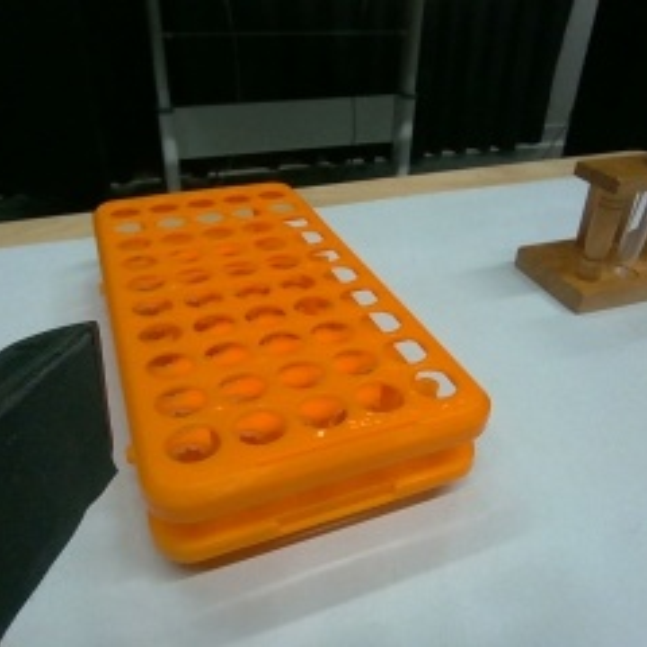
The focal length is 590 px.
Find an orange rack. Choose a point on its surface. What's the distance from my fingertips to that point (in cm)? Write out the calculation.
Where the fingertips would meet: pixel (386, 363), depth ≈ 11.4 cm
Orange rack: pixel (305, 411), depth ≈ 21.0 cm
Ahead = object depth - fingertip depth = 21.0 - 11.4 = 9.6 cm
Right of the fingertips ≈ -2.1 cm
Down from the fingertips ≈ 2.3 cm
Distance = √(ahead² + right² + down²) = √(9.6² + (-2.1)² + 2.3²) = 10.1 cm
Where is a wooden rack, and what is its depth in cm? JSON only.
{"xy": [570, 265], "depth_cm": 38.2}
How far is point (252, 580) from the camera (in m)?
0.204
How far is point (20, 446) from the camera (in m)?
0.068
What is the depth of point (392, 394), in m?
0.218
